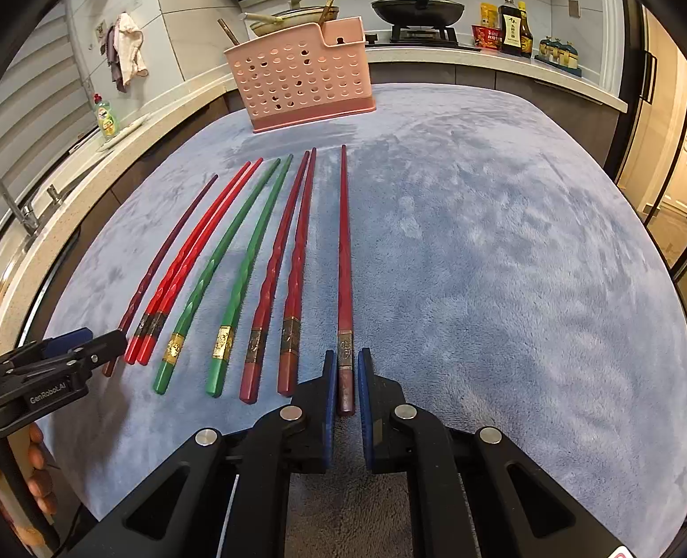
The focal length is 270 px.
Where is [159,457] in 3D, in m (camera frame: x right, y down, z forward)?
(-0.104, 0.097, 0.103)

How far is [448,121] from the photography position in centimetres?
27.5

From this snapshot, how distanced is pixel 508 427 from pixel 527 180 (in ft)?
0.644

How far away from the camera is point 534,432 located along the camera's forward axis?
0.084m

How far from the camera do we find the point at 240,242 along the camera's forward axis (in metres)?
0.195

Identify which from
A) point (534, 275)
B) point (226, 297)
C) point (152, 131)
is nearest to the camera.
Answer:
point (534, 275)

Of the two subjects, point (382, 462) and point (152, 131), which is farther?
point (152, 131)

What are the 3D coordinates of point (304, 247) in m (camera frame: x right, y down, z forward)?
(-0.025, -0.020, 0.175)

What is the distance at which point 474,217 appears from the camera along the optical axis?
166mm

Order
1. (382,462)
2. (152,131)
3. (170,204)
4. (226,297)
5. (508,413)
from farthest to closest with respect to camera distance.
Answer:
1. (152,131)
2. (170,204)
3. (226,297)
4. (508,413)
5. (382,462)

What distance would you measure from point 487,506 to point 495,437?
0.021 meters

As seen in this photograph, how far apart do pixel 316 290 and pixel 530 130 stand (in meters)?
0.336

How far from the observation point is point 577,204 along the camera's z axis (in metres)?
0.161

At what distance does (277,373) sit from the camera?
0.127 metres

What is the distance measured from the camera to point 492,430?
2.36 inches

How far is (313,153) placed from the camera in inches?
10.20

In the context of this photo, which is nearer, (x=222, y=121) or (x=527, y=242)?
(x=527, y=242)

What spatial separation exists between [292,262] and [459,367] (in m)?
0.111

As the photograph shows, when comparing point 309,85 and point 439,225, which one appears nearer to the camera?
point 439,225

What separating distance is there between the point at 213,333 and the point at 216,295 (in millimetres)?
28

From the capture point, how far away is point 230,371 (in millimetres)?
132

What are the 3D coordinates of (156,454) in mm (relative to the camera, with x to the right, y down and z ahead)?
(-107, 97, 104)
